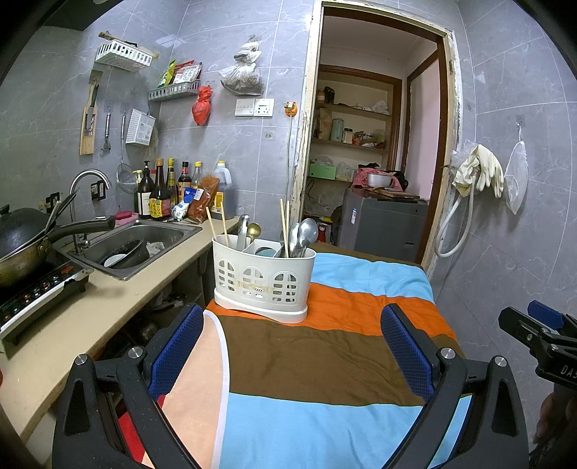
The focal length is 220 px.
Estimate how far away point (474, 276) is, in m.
0.71
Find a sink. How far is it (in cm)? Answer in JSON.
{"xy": [140, 245], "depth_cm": 60.0}
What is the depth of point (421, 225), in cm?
128.9
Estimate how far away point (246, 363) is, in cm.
28.7
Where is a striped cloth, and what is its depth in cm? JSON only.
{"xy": [324, 360], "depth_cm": 30.0}
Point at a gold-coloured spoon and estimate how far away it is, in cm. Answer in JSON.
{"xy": [254, 229], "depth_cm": 41.4}
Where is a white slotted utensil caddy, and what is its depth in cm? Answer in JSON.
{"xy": [263, 279], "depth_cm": 36.1}
